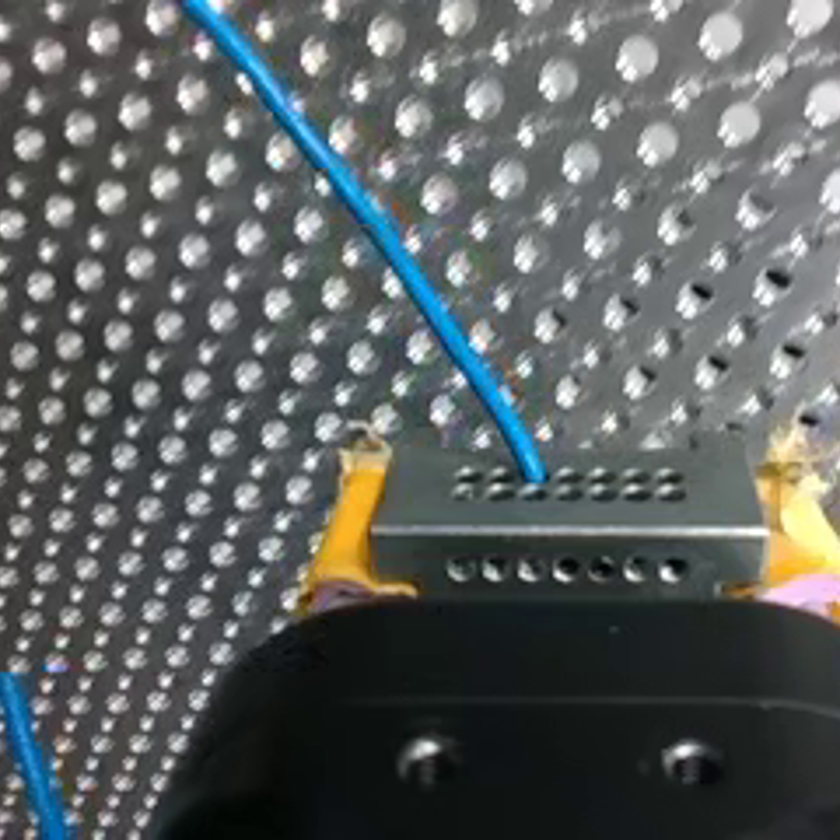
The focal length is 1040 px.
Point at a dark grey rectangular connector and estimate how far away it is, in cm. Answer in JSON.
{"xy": [642, 519], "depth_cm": 11.2}
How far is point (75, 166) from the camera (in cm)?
30.6
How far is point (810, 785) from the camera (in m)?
0.071
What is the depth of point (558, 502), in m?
0.116
